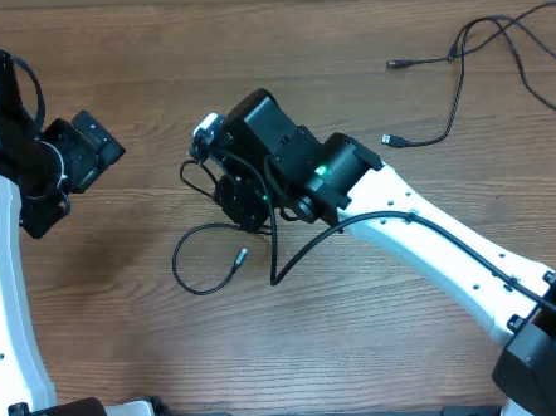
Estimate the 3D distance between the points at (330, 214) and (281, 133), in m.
0.097
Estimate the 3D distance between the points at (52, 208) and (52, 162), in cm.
6.4
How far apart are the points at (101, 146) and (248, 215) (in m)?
0.179
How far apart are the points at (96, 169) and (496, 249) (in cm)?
40.8
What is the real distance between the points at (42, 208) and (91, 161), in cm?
7.1
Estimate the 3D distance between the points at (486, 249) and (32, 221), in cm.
45.5
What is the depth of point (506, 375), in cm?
46.3
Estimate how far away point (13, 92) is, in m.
0.523
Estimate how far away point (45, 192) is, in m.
0.572
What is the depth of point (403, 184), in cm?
50.4
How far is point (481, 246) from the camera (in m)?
0.463
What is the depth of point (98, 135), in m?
0.625
